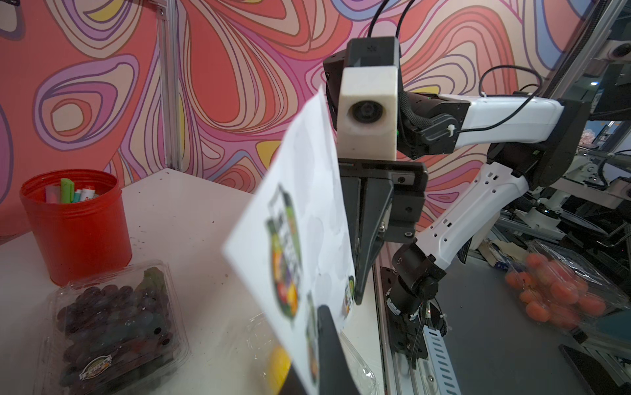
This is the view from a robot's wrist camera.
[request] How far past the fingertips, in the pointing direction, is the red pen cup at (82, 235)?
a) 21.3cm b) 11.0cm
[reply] a
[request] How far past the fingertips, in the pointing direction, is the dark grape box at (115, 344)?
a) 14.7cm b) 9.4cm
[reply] b
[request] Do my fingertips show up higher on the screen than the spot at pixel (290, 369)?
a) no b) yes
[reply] b
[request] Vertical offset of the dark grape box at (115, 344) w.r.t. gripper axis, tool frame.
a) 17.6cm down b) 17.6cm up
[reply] a
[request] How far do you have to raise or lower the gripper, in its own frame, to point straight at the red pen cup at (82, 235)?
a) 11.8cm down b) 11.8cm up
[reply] a
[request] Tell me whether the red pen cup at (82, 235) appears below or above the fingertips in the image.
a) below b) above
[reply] b
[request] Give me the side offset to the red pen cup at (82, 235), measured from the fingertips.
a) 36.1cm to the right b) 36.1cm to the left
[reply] b
